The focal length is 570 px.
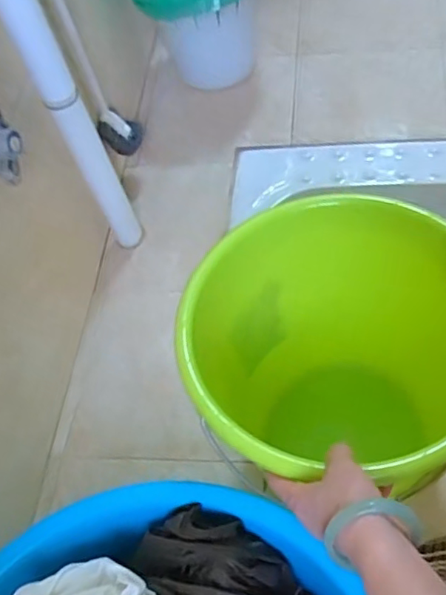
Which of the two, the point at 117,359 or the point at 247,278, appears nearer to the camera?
the point at 247,278

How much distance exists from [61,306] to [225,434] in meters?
0.479

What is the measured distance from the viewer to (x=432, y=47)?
1.187 metres

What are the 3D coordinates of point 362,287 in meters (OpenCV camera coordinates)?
(0.171, -0.011, 0.684)

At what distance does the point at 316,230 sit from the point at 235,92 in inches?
24.96

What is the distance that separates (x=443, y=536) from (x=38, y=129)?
76.5cm

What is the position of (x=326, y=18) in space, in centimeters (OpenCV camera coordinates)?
(22.6, -58.6, 128.2)

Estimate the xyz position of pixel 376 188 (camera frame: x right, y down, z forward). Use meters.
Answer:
(0.280, -0.193, 1.038)

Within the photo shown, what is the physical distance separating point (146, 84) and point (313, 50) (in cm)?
35.6

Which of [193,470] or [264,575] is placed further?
[193,470]

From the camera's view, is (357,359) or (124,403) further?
(124,403)

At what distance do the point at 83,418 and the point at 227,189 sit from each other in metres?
0.506

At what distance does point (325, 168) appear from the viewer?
1.063 m

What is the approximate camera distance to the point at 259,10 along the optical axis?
1.327 metres

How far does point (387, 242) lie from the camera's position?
62.4cm

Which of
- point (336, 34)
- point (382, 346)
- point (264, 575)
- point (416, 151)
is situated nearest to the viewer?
point (264, 575)

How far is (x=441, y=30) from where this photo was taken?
1.205 m

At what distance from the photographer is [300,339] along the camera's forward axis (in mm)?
758

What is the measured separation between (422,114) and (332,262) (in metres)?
0.587

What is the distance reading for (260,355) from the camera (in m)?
0.751

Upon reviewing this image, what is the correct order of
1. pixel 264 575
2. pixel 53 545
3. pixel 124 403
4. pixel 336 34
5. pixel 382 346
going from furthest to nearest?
pixel 336 34 → pixel 124 403 → pixel 382 346 → pixel 53 545 → pixel 264 575

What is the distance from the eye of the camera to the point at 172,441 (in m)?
0.812

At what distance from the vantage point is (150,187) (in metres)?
1.119
